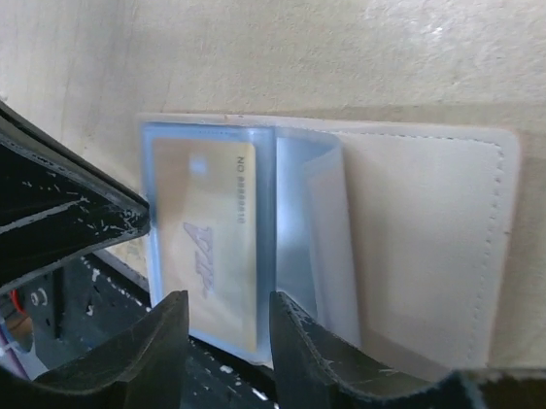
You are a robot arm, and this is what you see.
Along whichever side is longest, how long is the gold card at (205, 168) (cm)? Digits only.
8.4
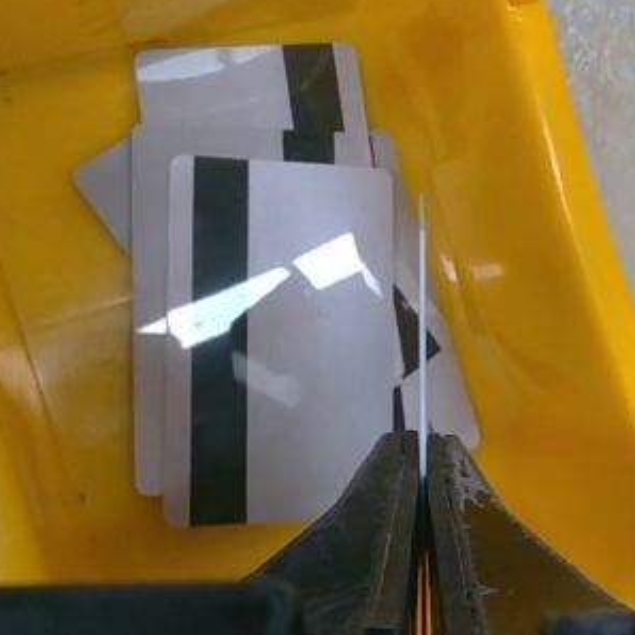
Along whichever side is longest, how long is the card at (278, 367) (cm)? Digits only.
8.5
